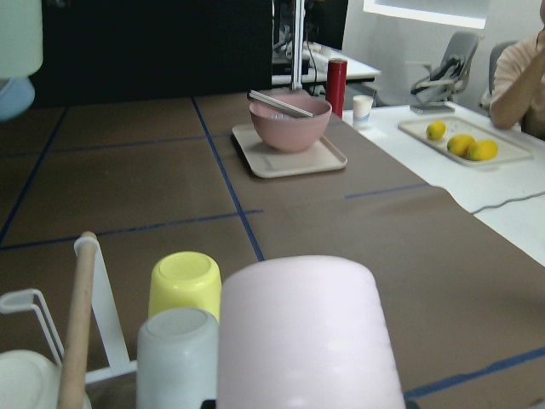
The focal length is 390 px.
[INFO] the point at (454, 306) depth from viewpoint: 54.0 cm
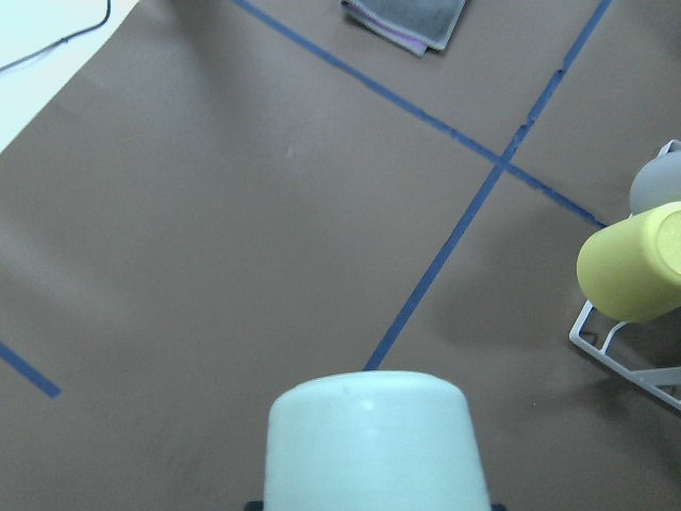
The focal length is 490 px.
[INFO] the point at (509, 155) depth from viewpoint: 48.4 cm
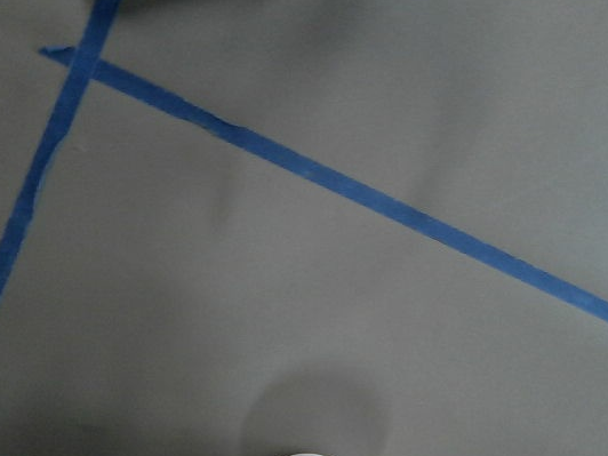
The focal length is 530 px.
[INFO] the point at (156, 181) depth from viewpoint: 25.0 cm
